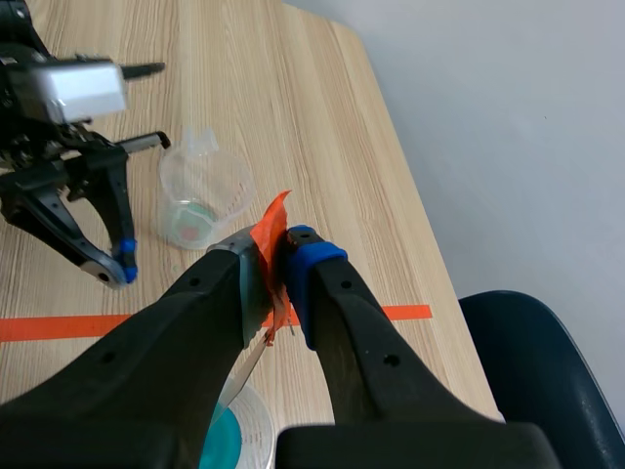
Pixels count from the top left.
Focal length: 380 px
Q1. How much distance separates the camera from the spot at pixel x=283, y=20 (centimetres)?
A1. 75 cm.

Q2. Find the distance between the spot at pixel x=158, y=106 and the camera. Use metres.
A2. 0.51 m.

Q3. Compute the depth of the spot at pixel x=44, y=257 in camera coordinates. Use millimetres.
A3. 358 mm.

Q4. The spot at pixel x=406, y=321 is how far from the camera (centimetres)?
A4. 52 cm.

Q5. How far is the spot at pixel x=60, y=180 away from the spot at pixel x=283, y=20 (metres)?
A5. 0.65 m.

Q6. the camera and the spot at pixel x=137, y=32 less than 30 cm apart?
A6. No.

